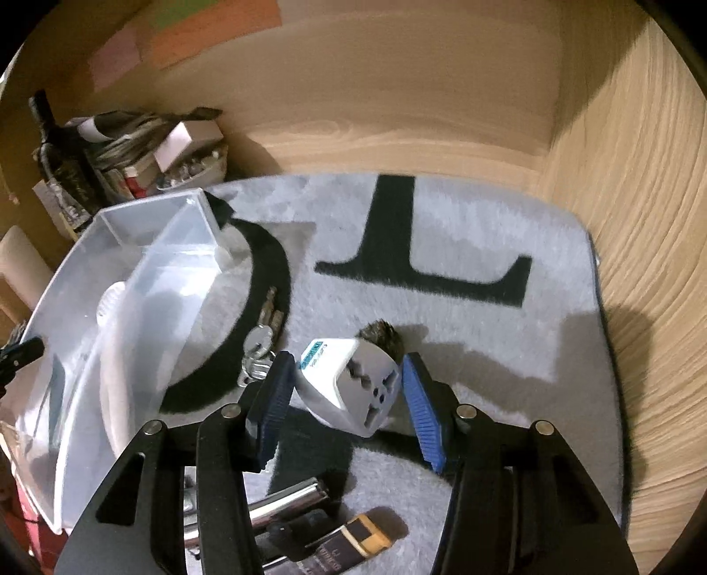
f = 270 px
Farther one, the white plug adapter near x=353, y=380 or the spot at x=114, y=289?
the spot at x=114, y=289
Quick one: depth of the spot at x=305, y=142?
12.3 inches
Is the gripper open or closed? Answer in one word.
Open
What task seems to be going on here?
The gripper seems to be picking up the plug adapter from the mat.
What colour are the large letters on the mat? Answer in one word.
Black
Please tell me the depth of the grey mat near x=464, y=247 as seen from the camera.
8.2 inches
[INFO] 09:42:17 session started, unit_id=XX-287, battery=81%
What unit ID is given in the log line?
The unit ID in the log line is XX-287.
